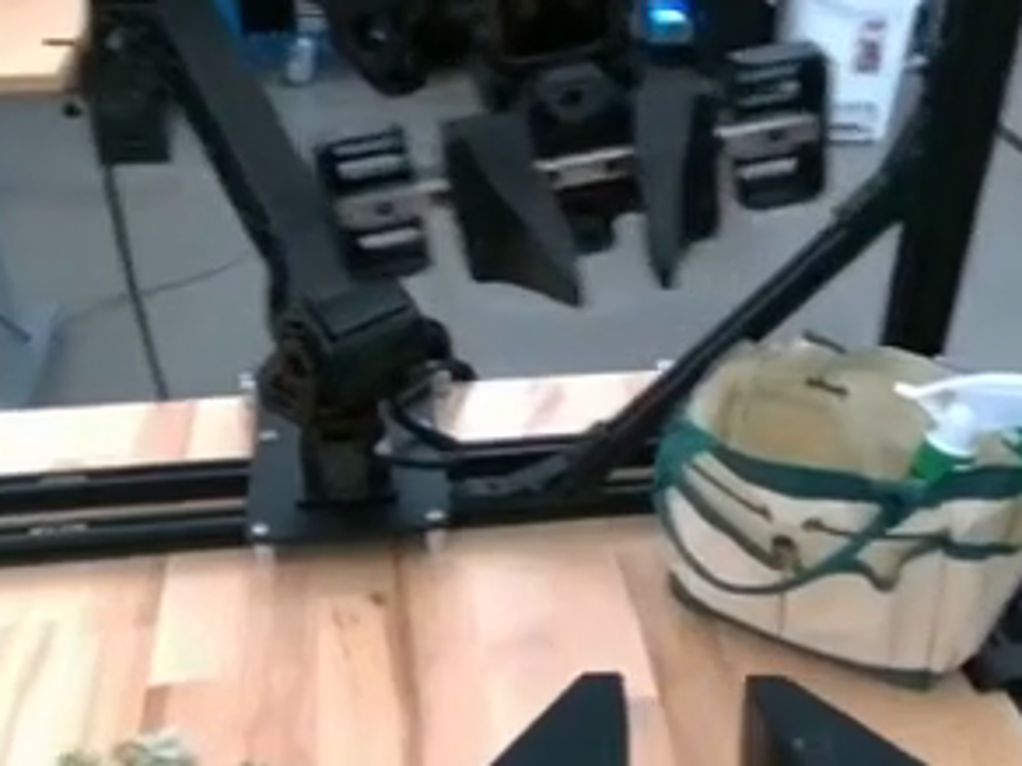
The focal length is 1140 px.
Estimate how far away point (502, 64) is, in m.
0.392
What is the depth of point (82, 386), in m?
2.455
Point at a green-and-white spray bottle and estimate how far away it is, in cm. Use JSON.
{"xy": [1002, 403], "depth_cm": 57.9}
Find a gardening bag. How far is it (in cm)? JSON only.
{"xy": [862, 561], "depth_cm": 56.9}
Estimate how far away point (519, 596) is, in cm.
69.1
